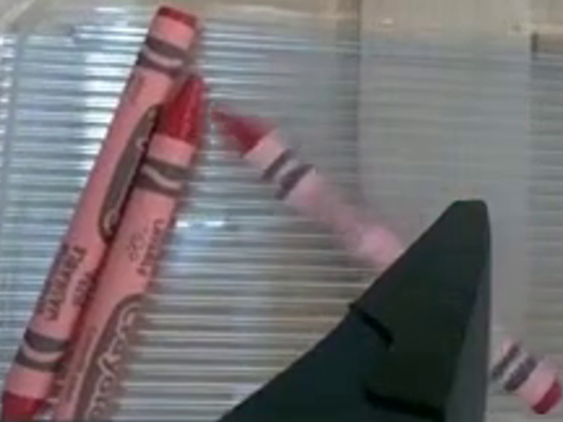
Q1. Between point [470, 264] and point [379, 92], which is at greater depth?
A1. Point [379, 92]

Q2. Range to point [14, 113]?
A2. 19.1 cm

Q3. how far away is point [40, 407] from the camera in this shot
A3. 18.2 cm

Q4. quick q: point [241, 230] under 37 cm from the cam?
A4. Yes

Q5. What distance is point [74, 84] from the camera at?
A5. 19.1 cm

